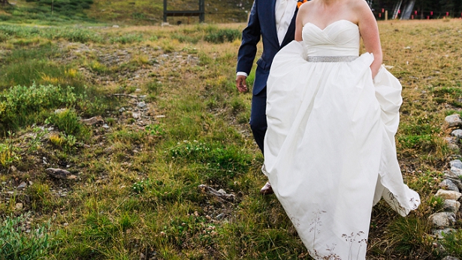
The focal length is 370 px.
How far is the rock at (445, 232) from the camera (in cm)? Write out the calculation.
Edges: (432, 233), (455, 230)
Actual size ≈ 20.6 cm
Apparent size = √((455 - 432)² + (233 - 230)²) = 23 px
Depth = focal length × actual size / apparent size = 370 × 20.6 / 23 = 331.4 cm
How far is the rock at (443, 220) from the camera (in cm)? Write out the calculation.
Edges: (428, 222), (455, 217)
Actual size ≈ 24.7 cm
Apparent size = √((455 - 428)² + (222 - 217)²) = 27 px
Depth = focal length × actual size / apparent size = 370 × 24.7 / 27 = 338.5 cm
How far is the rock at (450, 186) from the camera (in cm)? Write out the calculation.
Edges: (438, 184), (458, 188)
Actual size ≈ 21.8 cm
Apparent size = √((458 - 438)² + (188 - 184)²) = 20 px
Depth = focal length × actual size / apparent size = 370 × 21.8 / 20 = 403.3 cm
